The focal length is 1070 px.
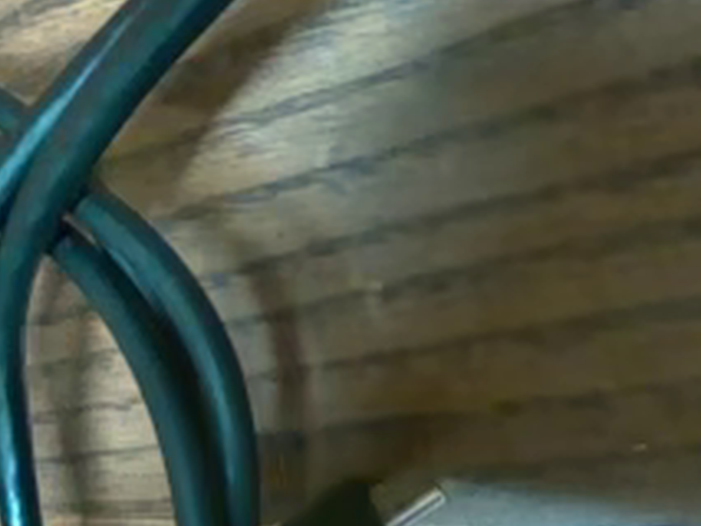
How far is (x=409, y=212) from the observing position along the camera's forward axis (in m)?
0.110

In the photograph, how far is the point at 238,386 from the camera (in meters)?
0.100

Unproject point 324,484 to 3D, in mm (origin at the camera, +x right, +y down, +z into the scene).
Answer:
(-3, 25, 119)

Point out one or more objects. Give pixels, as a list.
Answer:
- coiled cables (51, 208)

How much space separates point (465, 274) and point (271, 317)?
0.86 inches

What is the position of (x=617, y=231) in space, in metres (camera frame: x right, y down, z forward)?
(0.024, -0.003, 0.104)

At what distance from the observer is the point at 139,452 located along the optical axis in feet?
0.415

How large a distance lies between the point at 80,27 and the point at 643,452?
0.243 ft

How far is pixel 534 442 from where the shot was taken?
0.110 m

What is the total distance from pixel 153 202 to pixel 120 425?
0.028m

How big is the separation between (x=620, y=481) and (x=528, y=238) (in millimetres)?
25

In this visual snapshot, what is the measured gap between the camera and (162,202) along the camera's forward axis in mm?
119

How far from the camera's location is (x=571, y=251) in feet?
0.346

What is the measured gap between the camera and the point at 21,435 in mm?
109

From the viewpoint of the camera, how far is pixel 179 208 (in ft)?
0.389
